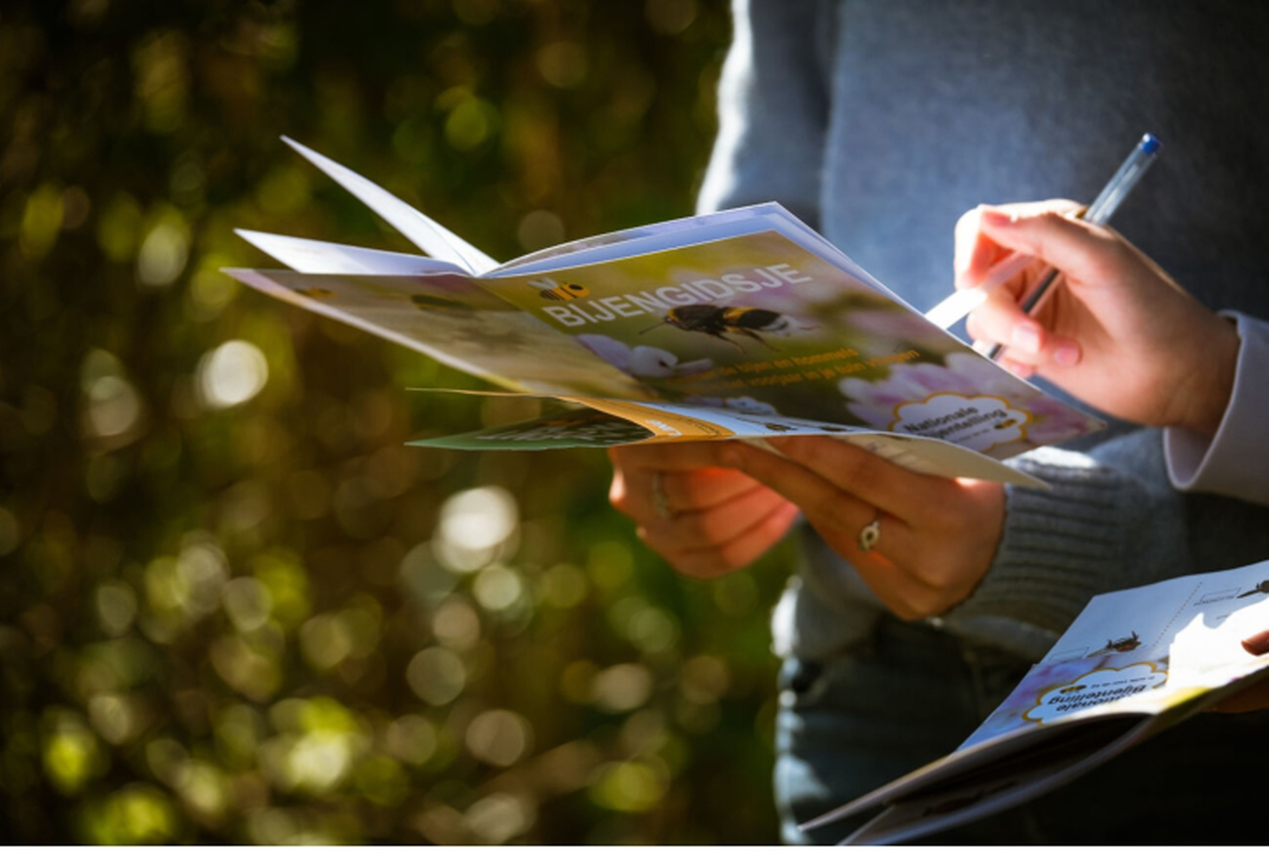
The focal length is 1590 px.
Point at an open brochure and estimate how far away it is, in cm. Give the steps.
Location: (678, 335)
Endpoints: (234, 273), (1101, 425)
Size in pixels = √((1101 − 234)² + (425 − 273)²) = 880 px
Real size ≈ 31.0 cm
Depth = focal length × real size ÷ size in pixels = 1590 × 31.0 ÷ 880 = 56.0 cm
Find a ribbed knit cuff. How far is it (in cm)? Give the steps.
Location: (1047, 553)
Endpoints: (994, 644), (1099, 467)
Size in pixels = √((1099 − 994)² + (644 − 467)²) = 206 px
Real size ≈ 8.2 cm
Depth = focal length × real size ÷ size in pixels = 1590 × 8.2 ÷ 206 = 63.3 cm
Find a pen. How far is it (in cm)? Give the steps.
Location: (1096, 215)
Endpoints: (989, 358), (1155, 137)
Size in pixels = √((1155 − 989)² + (358 − 137)²) = 276 px
Real size ≈ 10.0 cm
Depth = focal length × real size ÷ size in pixels = 1590 × 10.0 ÷ 276 = 57.6 cm
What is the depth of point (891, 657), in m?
0.77
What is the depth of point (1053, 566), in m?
0.63
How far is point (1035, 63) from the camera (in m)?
0.69
